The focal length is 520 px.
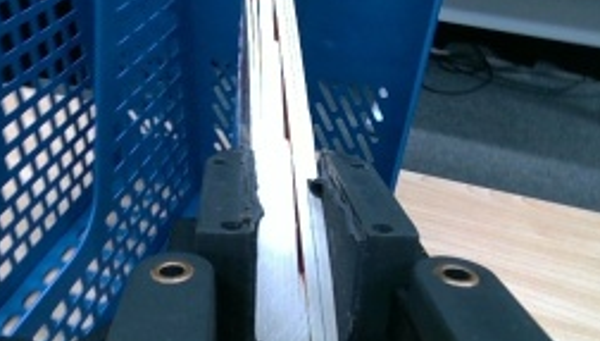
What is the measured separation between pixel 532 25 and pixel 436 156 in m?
0.489

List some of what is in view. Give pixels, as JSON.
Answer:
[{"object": "book", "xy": [277, 70]}]

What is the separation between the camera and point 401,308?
79mm

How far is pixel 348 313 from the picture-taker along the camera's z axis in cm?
8.2

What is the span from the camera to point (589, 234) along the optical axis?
0.460 m

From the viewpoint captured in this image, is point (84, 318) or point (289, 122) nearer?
point (289, 122)

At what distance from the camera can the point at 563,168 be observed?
1.537 m

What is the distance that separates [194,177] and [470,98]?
152.0cm

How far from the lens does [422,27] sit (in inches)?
12.97

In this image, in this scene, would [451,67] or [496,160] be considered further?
[451,67]

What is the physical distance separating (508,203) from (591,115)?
58.56 inches

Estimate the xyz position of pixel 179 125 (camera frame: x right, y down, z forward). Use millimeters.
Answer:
(-93, -35, 391)

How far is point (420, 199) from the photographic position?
0.480 m

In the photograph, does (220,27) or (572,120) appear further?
(572,120)

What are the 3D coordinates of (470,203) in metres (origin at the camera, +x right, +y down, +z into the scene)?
(0.149, 0.030, 0.479)

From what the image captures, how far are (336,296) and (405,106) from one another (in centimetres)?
29.0

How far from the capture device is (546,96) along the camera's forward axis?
1.839 m

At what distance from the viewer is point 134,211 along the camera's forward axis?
354 mm
